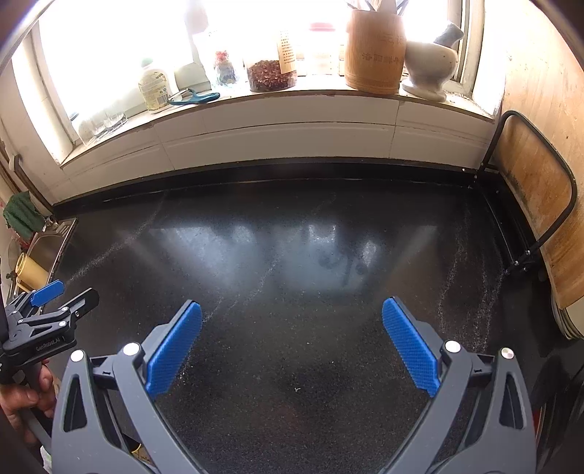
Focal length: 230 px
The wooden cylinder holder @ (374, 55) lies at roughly 8.7 inches from the camera.
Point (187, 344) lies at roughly 3.6 inches from the camera.
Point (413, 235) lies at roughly 12.9 inches from the camera.
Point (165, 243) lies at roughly 14.3 inches from the camera.
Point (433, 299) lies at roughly 10.5 inches from the camera.
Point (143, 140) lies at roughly 13.8 inches from the camera.
